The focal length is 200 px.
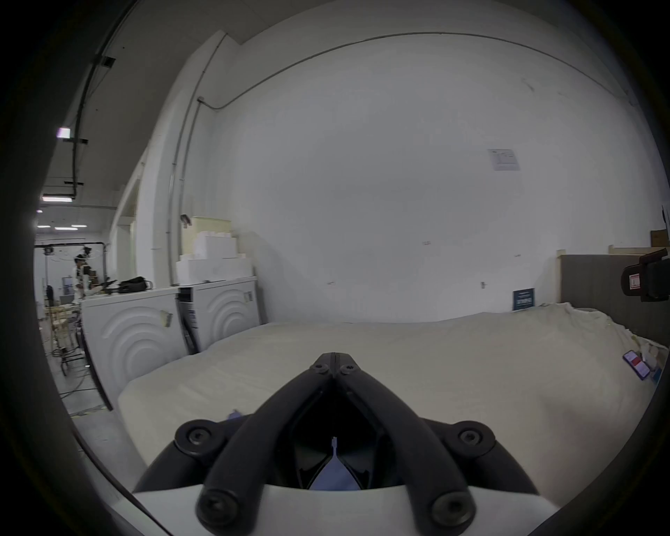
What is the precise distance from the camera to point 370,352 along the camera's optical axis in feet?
2.465

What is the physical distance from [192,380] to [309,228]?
1.154m

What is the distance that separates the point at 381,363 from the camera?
0.643 metres

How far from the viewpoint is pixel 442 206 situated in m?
1.045

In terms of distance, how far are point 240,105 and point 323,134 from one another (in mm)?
1432

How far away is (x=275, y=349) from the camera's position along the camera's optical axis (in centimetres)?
84.8

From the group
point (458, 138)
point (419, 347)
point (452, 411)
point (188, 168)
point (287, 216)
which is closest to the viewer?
point (452, 411)

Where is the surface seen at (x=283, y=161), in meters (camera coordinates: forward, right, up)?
(1.434, -0.427, 0.882)

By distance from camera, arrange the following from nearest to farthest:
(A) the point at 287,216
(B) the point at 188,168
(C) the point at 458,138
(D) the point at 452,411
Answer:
(D) the point at 452,411
(C) the point at 458,138
(A) the point at 287,216
(B) the point at 188,168

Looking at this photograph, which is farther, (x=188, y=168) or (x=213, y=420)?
(x=188, y=168)

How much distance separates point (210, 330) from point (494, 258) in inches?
69.04

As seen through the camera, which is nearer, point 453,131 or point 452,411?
point 452,411

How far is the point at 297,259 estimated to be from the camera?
1.427 m

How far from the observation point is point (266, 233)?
5.001 feet

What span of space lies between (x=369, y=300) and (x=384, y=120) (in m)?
1.271

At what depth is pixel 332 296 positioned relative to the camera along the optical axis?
4.389ft

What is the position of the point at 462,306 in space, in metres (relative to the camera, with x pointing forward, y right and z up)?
(1.027, 0.764, -0.229)

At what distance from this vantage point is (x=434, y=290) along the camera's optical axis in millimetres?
1090

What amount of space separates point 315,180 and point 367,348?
115.6 cm

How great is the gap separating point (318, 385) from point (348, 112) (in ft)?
5.545

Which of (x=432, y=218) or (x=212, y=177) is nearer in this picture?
(x=432, y=218)

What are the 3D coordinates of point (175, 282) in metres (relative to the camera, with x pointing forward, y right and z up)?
(1.469, -1.508, -0.130)

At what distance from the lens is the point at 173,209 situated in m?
1.465
